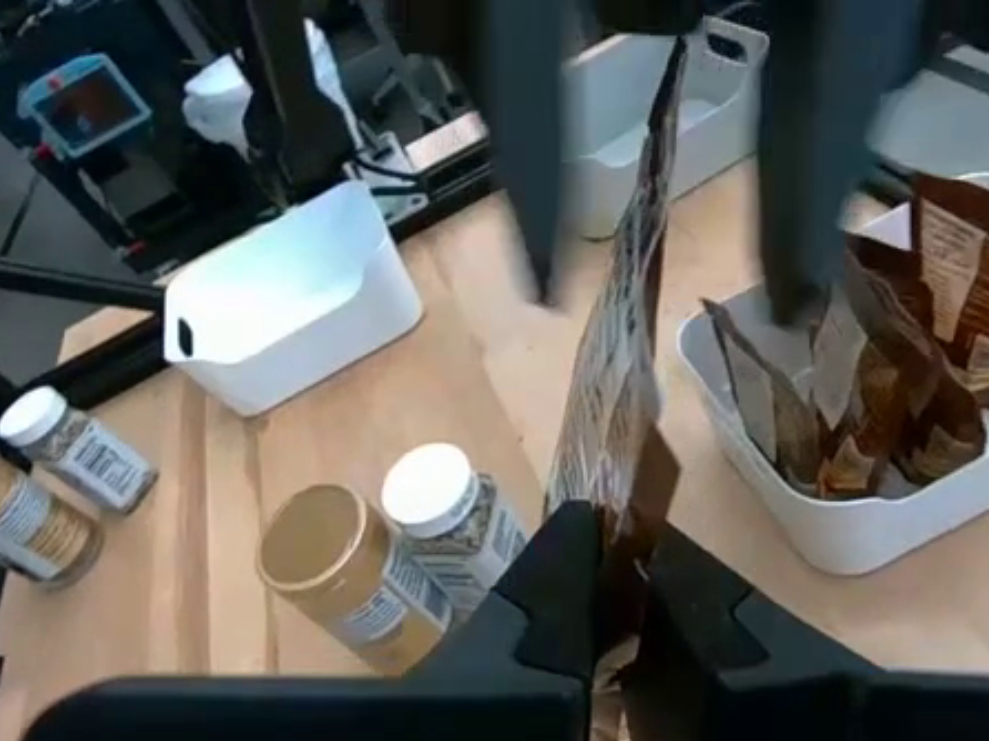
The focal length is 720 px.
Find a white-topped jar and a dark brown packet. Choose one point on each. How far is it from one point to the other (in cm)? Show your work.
White-topped jar: at (444, 502), depth ~ 32.0 cm
Dark brown packet: at (985, 240), depth ~ 30.7 cm
Gap in the image plane ~ 26.2 cm
Depth gap = 32.0 - 30.7 = 1.3 cm
Distance = sqrt(gap in the image plane**2 + depth gap**2) = sqrt(26.2**2 + 1.3**2) = 26.2 cm
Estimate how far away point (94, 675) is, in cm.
47.0
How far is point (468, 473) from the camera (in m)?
0.33
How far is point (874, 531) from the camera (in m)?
0.31
